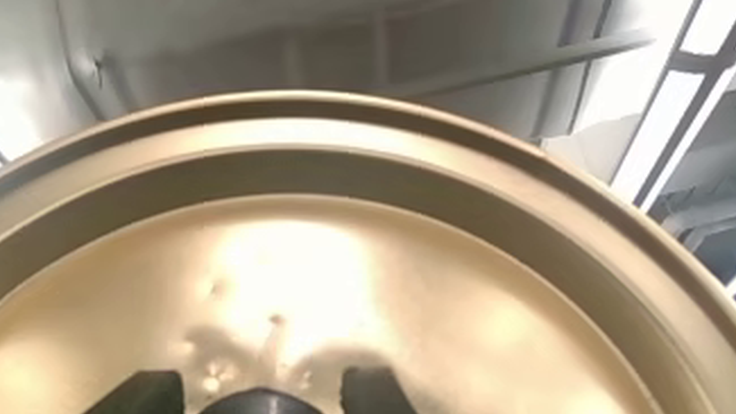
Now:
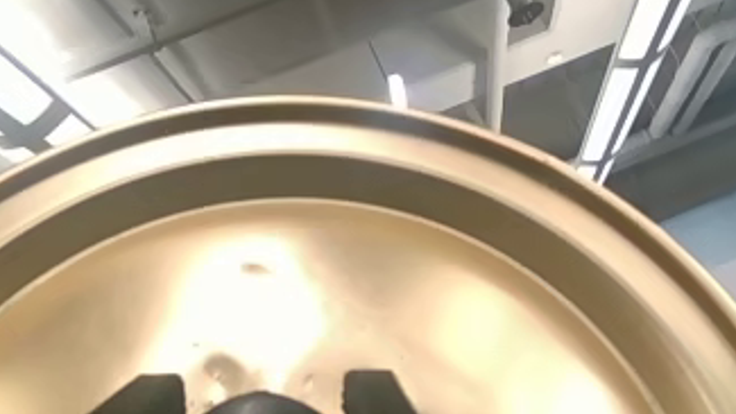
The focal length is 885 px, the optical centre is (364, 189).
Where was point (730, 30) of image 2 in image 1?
[699, 216]
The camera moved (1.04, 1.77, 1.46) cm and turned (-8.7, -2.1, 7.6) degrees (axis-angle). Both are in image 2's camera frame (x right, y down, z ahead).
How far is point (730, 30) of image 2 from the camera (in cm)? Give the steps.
Same point in image 1: (699, 216)
Lens distortion: small
Without the rotation = (699, 216) rotated by (8.7, 2.1, -7.6) degrees = (732, 33)
Disparity in y = 33 - 30 = 3 px, too small to triangulate
Estimated depth ≈ 426.9 cm
